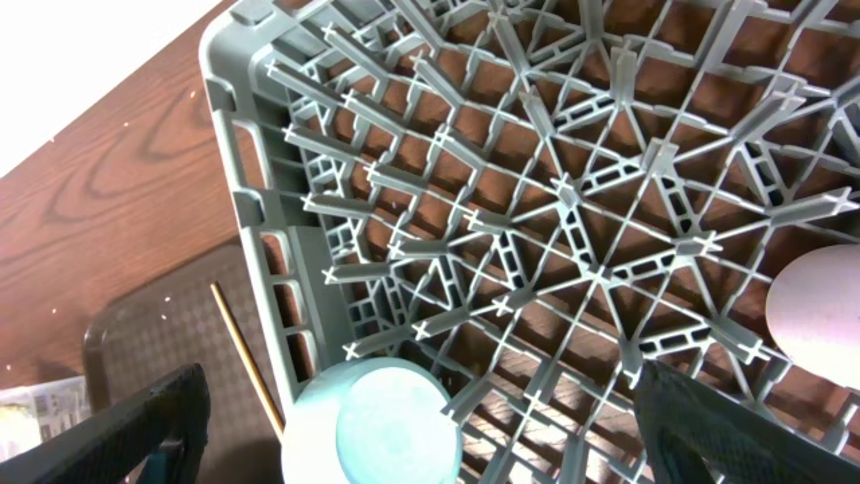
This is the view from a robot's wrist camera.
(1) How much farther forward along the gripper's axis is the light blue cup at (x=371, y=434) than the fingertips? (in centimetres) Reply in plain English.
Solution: Something like 11.5 centimetres.
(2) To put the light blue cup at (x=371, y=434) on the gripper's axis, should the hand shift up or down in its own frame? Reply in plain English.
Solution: It's down.
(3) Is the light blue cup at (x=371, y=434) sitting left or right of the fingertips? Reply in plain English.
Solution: I'm going with left.
